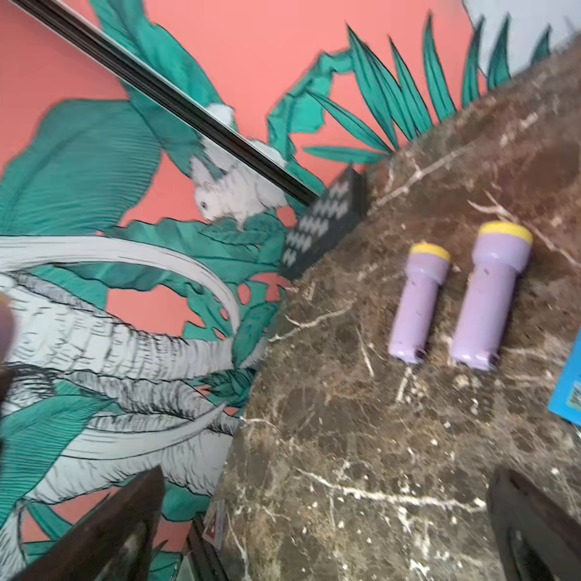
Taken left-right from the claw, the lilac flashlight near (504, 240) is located 15.5 cm to the right.
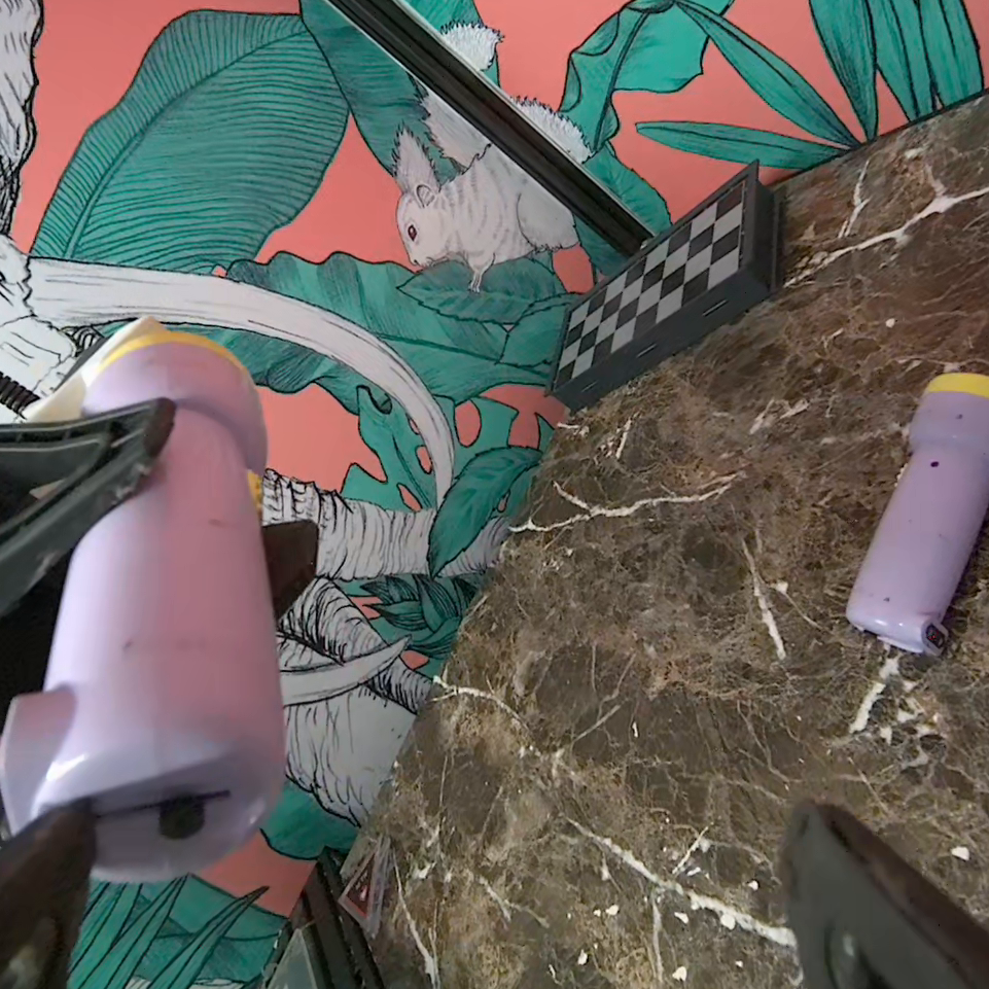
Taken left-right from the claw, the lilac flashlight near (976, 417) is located 24.3 cm to the right.
